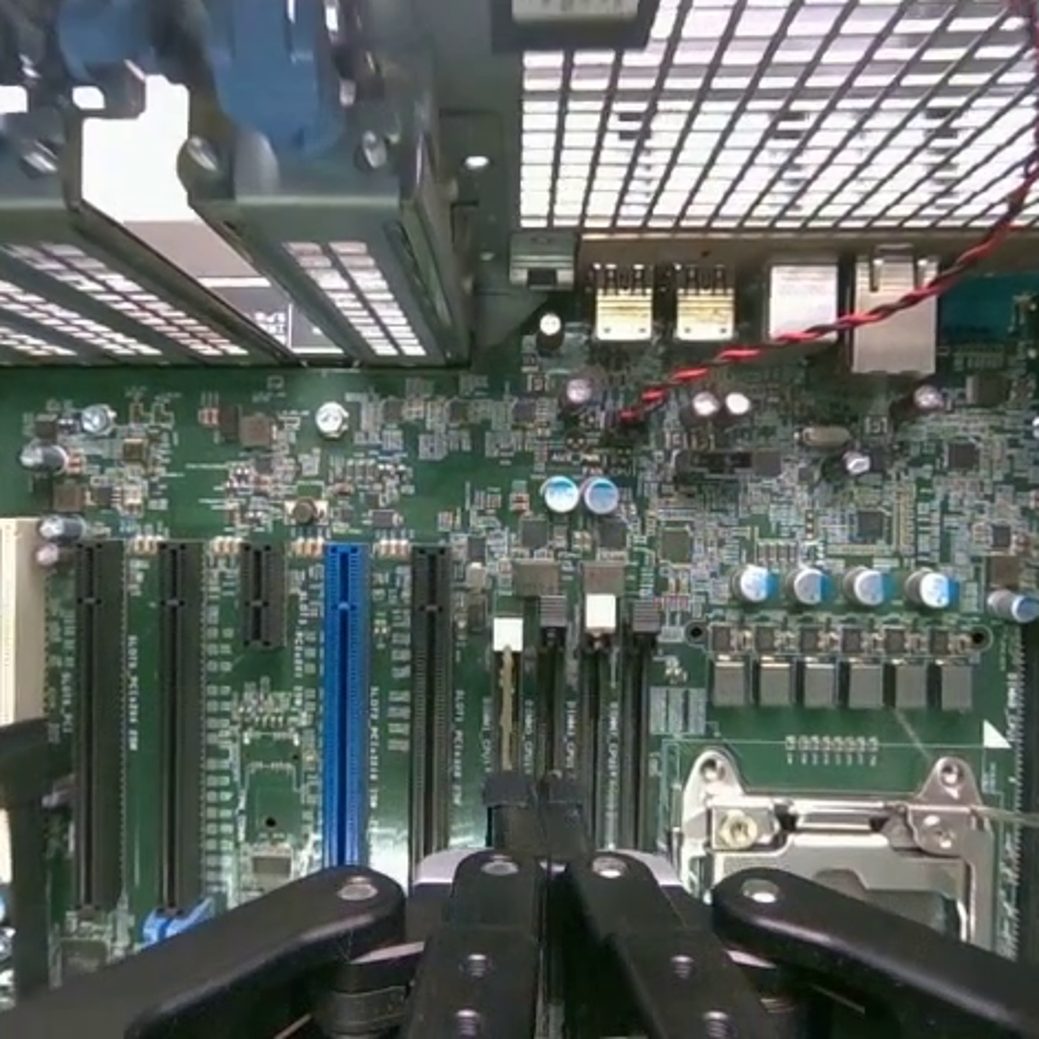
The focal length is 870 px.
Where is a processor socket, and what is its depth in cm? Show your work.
Pixel: (830, 830)
Opposite edges: (683, 799), (994, 855)
Apparent size = √((994 - 683)² + (855 - 799)²) = 316 px
Real size ≈ 7.4 cm
Depth = focal length × real size / apparent size = 870 × 7.4 / 316 = 20.4 cm
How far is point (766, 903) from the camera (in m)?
0.099
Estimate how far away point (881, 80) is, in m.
0.113
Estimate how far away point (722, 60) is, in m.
0.109
